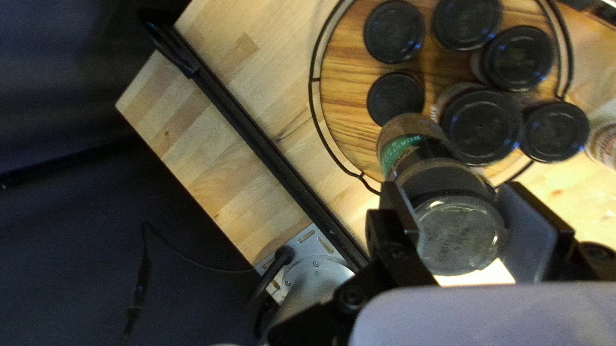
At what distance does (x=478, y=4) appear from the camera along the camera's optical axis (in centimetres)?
24.9

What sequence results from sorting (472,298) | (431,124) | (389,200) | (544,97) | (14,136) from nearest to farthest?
(472,298) < (389,200) < (431,124) < (544,97) < (14,136)

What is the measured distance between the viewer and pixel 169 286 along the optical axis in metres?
0.758

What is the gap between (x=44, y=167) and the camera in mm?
734

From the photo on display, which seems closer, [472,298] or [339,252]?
[472,298]

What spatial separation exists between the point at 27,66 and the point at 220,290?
570mm

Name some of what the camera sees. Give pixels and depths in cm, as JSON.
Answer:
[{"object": "round rack", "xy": [345, 90], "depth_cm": 39.9}]

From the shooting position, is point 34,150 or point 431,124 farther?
point 34,150

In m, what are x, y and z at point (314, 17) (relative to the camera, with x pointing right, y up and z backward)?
(0.007, 0.175, -0.412)

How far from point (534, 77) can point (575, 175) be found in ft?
0.617

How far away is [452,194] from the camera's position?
0.136 metres

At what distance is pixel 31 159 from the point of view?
691 millimetres

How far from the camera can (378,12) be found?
0.883 feet

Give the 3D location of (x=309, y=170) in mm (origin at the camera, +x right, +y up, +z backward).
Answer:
(2, 3, -464)

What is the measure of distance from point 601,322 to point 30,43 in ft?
2.115

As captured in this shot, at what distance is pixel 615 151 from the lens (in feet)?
1.046

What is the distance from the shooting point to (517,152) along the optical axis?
1.233 feet

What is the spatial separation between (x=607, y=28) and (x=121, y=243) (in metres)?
0.827
